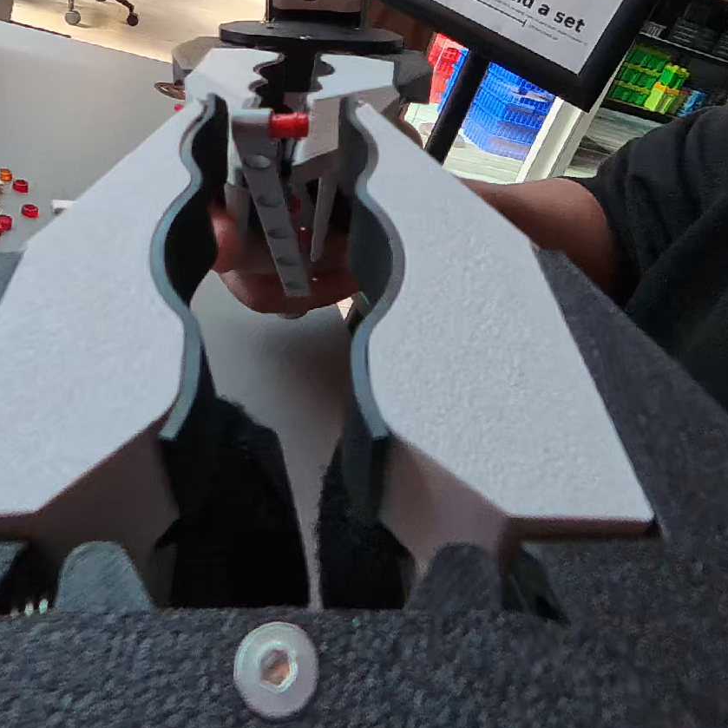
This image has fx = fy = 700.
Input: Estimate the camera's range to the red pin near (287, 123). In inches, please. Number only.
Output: 5.6
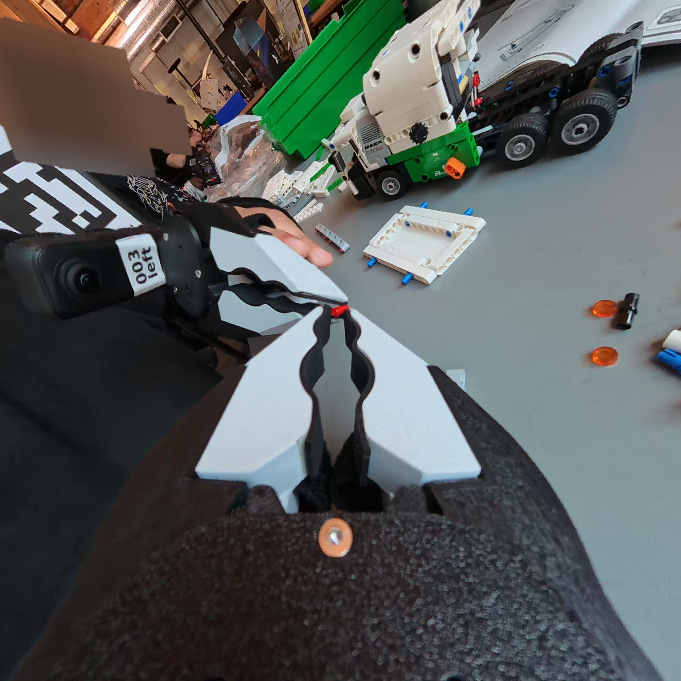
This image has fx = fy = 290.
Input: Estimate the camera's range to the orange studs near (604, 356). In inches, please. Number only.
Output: 4.8
